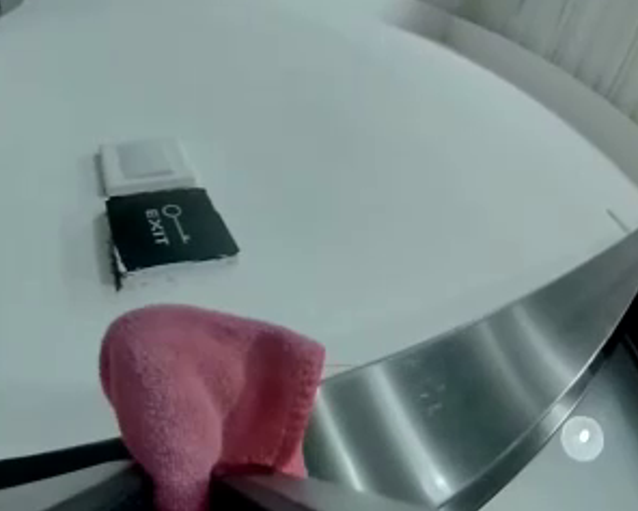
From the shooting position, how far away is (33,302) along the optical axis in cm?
14.5

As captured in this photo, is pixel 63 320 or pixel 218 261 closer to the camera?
pixel 63 320

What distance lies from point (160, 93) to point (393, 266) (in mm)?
351

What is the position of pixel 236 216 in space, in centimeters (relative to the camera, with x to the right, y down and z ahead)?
(-6.3, -3.2, 25.5)

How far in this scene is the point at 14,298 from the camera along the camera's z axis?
0.462 ft

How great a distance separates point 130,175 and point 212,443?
24.4cm

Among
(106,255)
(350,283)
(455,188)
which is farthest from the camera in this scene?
(455,188)

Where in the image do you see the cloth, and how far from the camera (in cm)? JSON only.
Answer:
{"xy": [199, 384], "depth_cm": 9.4}

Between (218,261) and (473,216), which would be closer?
(218,261)

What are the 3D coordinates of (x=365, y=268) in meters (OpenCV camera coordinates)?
(0.036, 0.010, 0.265)

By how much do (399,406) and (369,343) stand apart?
6.2 cm

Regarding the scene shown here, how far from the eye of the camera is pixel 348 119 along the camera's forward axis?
0.458 meters

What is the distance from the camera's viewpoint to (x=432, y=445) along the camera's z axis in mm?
150

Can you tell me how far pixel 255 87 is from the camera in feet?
1.492

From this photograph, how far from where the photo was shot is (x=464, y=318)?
269mm

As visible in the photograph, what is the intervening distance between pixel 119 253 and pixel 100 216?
4.7 cm

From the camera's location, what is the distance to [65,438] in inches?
4.29

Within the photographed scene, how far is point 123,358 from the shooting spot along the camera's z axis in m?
0.087
